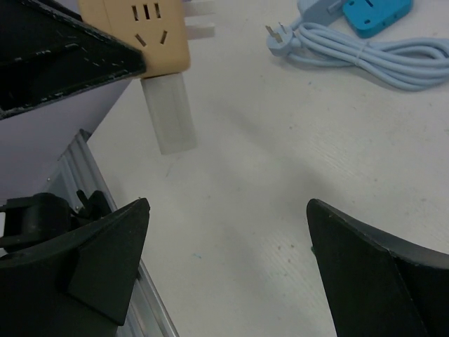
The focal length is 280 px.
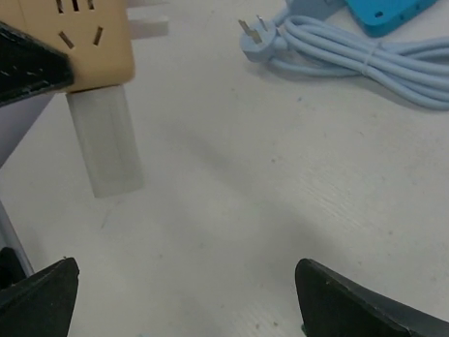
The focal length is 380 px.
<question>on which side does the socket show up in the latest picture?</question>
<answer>left</answer>
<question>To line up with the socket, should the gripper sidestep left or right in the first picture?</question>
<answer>left</answer>
